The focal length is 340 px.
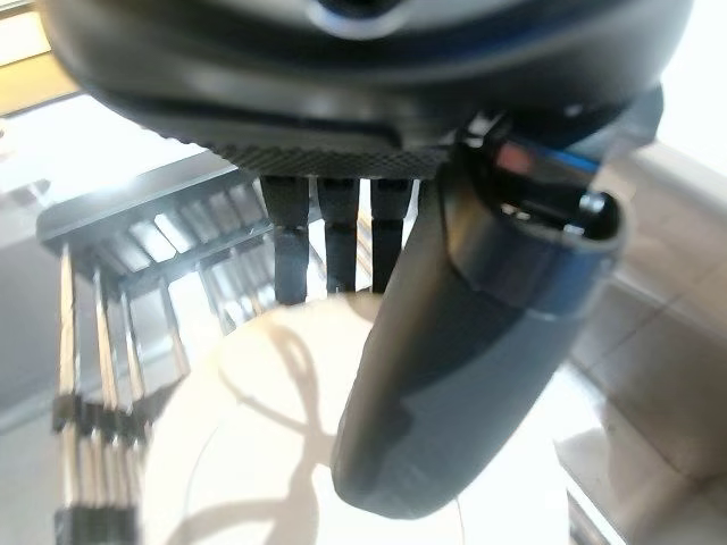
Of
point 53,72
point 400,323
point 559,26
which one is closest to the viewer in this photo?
point 559,26

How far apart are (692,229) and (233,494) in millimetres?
284

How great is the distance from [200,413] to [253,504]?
39 millimetres

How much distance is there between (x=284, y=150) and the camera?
0.066 m

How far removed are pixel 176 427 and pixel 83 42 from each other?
0.427ft

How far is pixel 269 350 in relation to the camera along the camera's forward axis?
140 millimetres

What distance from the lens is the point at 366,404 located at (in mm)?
69

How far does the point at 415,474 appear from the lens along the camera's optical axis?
0.234ft

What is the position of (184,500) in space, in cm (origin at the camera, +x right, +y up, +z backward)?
(-6.9, -7.6, -12.3)

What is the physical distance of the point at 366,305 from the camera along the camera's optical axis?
141 millimetres

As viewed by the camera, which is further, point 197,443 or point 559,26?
point 197,443

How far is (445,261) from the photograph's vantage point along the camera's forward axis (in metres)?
0.053

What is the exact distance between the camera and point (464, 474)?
0.230 ft

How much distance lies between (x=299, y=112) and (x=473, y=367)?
4.7cm

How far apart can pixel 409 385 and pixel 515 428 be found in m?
0.023

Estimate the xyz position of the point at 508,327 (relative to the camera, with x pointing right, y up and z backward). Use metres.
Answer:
(0.019, -0.006, -0.052)

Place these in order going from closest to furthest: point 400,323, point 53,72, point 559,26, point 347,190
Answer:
point 559,26
point 400,323
point 347,190
point 53,72

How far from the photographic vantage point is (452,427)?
0.063m

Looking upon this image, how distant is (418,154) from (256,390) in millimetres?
111

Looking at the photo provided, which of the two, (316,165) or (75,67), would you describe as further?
(316,165)

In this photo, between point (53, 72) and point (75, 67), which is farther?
point (53, 72)

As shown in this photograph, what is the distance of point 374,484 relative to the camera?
3.07 inches

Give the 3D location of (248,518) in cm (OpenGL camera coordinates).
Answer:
(-4.6, -8.1, -12.2)
